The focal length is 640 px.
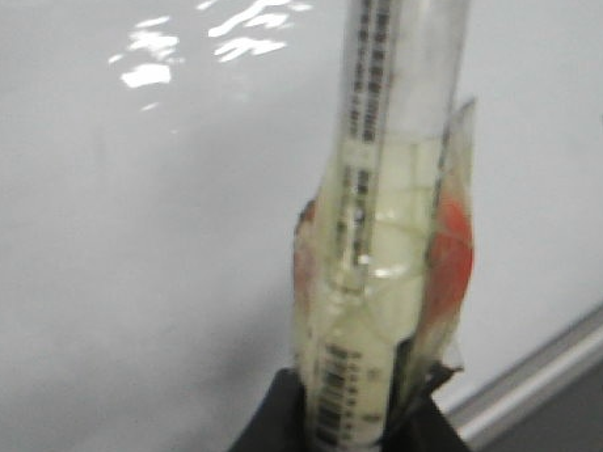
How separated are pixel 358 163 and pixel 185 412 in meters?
0.125

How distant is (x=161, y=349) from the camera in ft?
0.582

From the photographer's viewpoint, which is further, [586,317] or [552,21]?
[586,317]

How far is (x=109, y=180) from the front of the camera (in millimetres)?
161

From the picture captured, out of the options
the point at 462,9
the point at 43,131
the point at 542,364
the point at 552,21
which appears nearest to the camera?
the point at 462,9

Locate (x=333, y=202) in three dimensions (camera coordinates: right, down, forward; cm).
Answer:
(0.4, -0.3, 8.7)

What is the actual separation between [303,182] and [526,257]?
8.3 cm

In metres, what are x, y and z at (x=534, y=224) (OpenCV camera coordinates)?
(0.076, 0.000, 0.207)

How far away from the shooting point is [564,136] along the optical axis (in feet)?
0.661

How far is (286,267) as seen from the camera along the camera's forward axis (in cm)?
18.2

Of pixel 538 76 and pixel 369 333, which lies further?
pixel 538 76

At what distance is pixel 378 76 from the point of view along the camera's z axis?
0.258ft

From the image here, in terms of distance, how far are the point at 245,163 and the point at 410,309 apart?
0.091m

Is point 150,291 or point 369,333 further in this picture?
point 150,291

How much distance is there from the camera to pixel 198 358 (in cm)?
18.2

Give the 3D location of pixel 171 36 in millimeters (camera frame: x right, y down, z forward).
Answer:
(-31, -45, 157)

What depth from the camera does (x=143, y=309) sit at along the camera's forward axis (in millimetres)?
173

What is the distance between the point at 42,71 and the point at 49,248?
0.136 ft

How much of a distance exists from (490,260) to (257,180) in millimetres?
83

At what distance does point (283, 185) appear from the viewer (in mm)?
176

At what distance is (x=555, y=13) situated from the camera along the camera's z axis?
0.618ft

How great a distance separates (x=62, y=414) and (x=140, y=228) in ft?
0.175

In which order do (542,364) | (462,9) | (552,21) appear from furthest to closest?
1. (542,364)
2. (552,21)
3. (462,9)
